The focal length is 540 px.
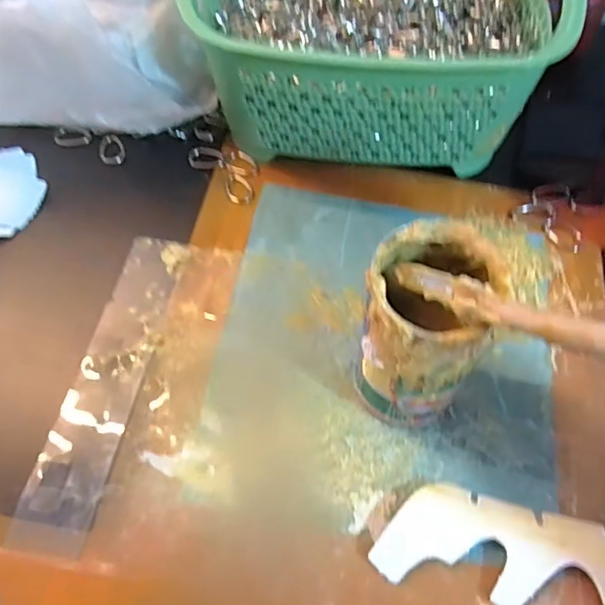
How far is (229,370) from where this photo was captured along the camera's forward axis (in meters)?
0.357

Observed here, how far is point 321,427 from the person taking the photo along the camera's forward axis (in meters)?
0.334

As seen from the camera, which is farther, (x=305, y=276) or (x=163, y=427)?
(x=305, y=276)

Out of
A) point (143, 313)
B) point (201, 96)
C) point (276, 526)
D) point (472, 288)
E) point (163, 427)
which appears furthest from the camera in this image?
point (201, 96)

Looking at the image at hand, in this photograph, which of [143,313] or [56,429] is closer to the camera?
[56,429]

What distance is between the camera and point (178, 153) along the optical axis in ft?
1.511

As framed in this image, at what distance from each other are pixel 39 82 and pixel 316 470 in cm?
33.2

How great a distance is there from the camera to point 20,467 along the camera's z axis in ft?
1.074

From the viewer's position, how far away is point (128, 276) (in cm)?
39.4

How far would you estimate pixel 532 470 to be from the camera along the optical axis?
0.319 meters

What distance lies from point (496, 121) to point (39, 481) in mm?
385

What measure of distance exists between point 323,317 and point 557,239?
0.195 metres

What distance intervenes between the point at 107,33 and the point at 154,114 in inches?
2.38

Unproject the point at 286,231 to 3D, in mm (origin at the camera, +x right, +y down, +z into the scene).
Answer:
(-12, -54, 412)

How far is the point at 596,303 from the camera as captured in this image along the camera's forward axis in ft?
1.250

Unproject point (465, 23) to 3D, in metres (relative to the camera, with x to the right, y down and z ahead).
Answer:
(0.131, -0.223, 0.429)

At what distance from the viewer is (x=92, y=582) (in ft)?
0.964

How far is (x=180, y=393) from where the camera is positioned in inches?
13.75

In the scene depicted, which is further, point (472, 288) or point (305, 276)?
point (305, 276)

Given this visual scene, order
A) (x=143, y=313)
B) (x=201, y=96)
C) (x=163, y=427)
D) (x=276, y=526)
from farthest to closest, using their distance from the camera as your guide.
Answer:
(x=201, y=96)
(x=143, y=313)
(x=163, y=427)
(x=276, y=526)

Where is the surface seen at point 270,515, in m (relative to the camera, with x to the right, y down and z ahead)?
(-0.018, 0.120, 0.305)

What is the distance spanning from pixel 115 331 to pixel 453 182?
288 mm

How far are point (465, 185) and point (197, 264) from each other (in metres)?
0.227
